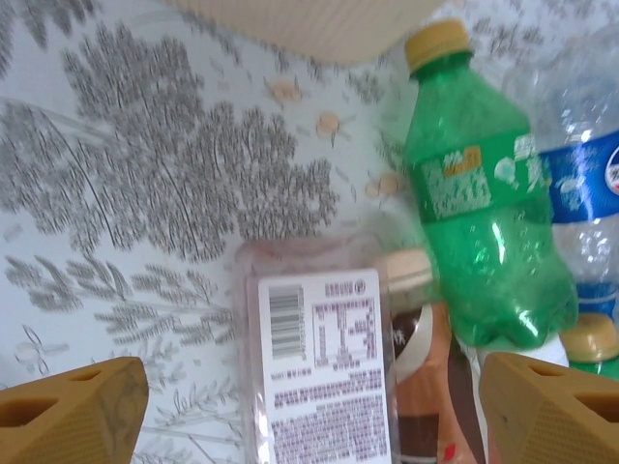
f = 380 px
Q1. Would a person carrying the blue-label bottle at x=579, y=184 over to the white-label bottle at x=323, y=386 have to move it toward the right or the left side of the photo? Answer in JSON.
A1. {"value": "left"}

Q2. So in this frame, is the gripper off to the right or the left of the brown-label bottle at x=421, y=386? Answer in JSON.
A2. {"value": "left"}

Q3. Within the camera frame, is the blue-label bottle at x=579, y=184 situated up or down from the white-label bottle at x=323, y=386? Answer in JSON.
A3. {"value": "up"}

